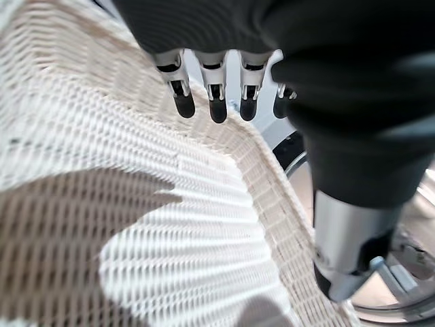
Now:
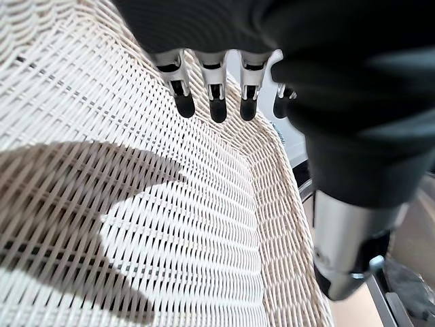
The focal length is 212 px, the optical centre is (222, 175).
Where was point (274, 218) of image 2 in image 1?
[271, 205]
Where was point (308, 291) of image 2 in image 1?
hidden
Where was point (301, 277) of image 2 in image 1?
[305, 252]
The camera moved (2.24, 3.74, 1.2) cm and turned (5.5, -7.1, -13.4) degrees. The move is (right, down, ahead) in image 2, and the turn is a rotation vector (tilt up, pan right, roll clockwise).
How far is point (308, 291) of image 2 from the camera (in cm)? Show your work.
In image 1: hidden, so can't triangulate
Estimated depth: about 22.9 cm
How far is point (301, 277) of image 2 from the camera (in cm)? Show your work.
In image 1: (305, 252)
Lens distortion: small
Corrected for the turn = (305, 252) rotated by (-5.5, 7.1, 13.4) degrees = (316, 303)
Shift in y = 303 - 277 = 26 px
Pixels from centre = 303 - 175 = 128 px
Depth = (focal length * move down - pixels from centre * move ahead) / shift = (212 * 3.74 - 128 * 1.2) / 26 = (792.88 - 153.6) / 26 = 639.28 / 26 = 24.6 cm
